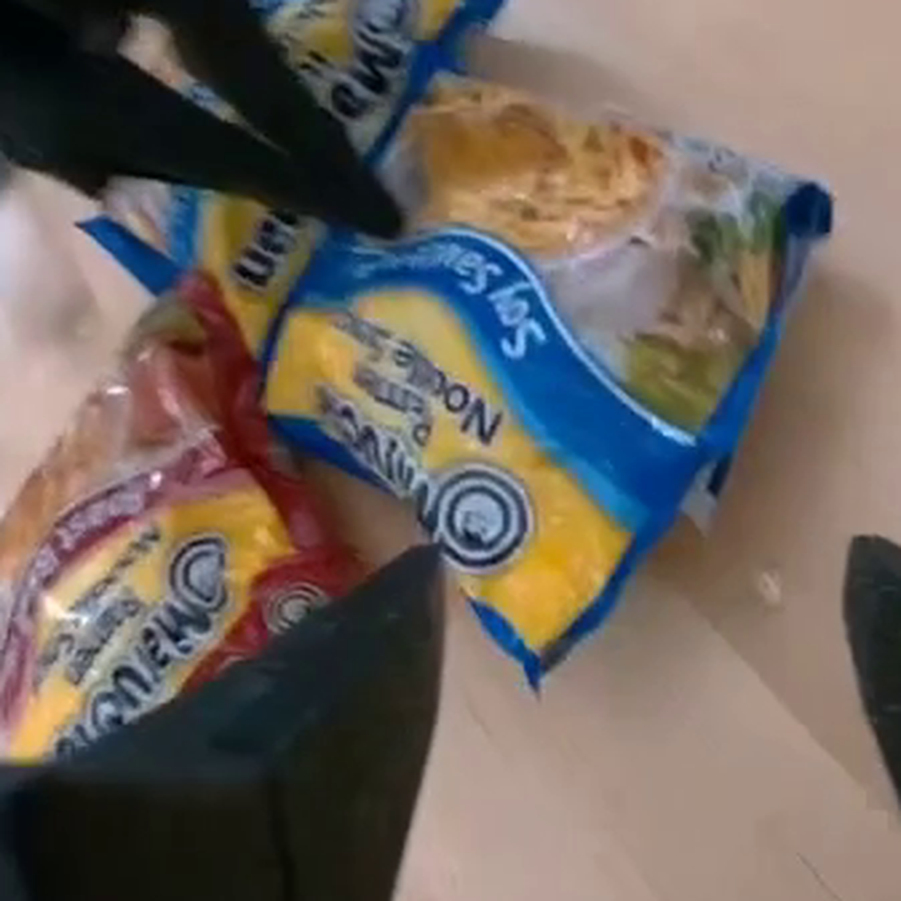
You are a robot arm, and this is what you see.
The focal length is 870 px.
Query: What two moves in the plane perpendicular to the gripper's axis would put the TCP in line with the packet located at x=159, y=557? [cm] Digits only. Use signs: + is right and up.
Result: (-12.1, -5.5)
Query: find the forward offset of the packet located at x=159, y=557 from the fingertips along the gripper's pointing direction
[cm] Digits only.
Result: 11.0
